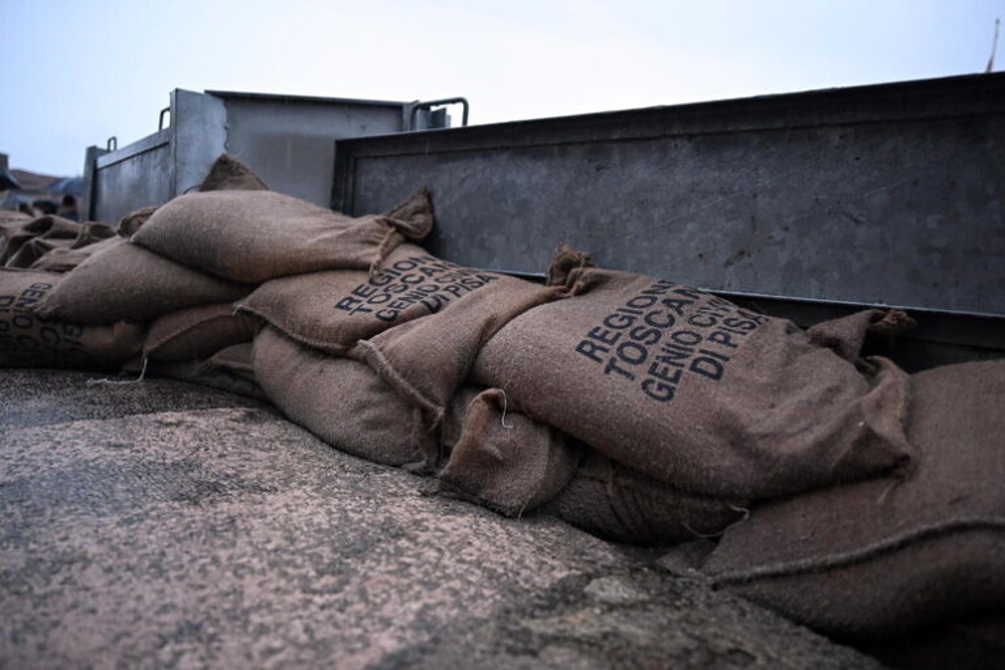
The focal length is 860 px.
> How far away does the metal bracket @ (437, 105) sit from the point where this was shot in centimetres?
It's roughly 211 centimeters from the lens.
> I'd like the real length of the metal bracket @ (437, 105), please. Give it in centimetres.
Roughly 15 centimeters at its longest.
